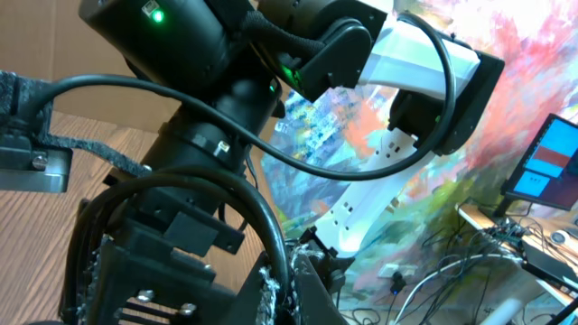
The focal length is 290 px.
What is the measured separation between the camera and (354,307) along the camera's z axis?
1.731 metres

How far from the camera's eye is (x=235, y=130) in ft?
0.602

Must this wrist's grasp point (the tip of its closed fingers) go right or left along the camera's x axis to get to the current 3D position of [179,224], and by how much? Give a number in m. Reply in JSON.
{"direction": "left", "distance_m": 0.054}

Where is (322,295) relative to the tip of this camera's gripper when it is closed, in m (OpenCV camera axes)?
(0.008, -0.004, -0.030)

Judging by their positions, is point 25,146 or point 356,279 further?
point 356,279

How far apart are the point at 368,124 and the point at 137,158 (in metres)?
0.744

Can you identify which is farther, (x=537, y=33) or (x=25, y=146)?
(x=537, y=33)

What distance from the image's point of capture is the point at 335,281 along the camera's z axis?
0.422 m

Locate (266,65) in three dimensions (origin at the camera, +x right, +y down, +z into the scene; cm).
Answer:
(-1.6, -6.6, 19.9)

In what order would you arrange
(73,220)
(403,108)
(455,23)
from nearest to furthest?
(403,108)
(73,220)
(455,23)

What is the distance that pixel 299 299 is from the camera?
6.4 centimetres

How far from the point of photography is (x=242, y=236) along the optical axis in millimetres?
167

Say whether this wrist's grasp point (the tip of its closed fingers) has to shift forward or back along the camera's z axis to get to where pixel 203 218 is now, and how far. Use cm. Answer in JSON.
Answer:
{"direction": "forward", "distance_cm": 5.6}

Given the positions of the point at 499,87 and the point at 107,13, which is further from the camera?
the point at 499,87

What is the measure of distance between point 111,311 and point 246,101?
0.133 m

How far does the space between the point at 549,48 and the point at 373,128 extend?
2.452 ft

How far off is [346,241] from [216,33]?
33.5 centimetres

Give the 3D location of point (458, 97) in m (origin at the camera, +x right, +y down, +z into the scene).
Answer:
(0.192, -0.074, 0.332)

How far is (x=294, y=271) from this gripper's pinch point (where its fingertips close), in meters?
0.018

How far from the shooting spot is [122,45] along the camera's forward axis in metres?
0.147

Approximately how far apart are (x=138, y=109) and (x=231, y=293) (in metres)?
0.802

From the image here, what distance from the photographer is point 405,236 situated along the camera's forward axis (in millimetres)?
1483

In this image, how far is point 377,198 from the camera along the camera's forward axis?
408mm

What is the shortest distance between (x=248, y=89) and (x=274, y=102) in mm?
25

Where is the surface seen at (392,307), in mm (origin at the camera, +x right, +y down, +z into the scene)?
(601, 847, 1710)

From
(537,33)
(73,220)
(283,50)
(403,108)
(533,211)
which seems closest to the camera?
(283,50)

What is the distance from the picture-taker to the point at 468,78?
0.319 m
